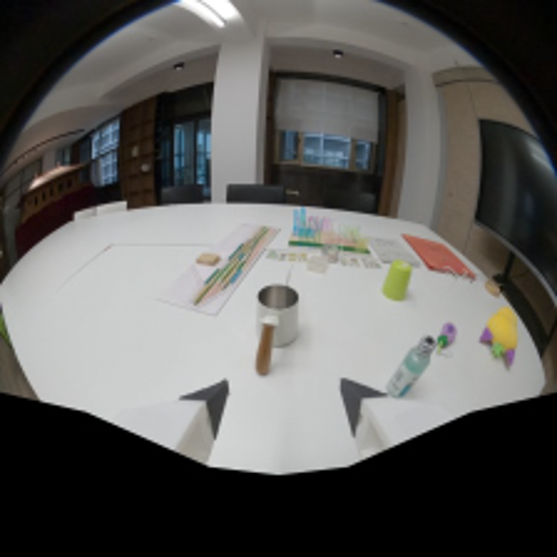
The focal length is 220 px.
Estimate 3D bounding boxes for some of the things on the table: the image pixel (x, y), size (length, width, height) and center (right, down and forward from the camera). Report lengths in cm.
- teal bottle: [416, 359], [4.0, 2.8, 11.8], [19.0, 14.1, 25.5] cm

